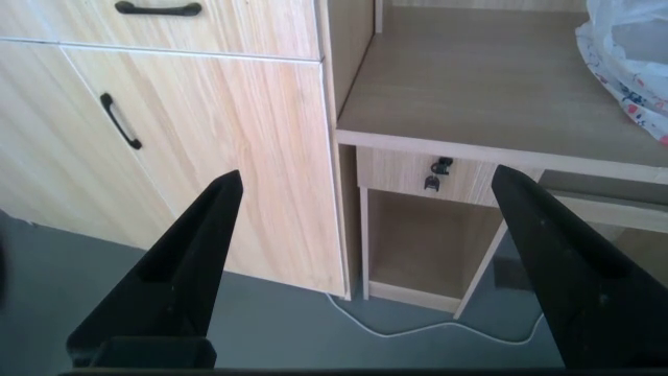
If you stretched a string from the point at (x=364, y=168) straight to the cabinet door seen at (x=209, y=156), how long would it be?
30.8 centimetres
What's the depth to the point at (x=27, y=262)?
136.3 centimetres
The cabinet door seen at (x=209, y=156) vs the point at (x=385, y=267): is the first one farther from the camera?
no
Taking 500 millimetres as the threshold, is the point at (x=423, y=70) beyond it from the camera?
yes
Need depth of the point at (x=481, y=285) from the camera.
108.5 centimetres
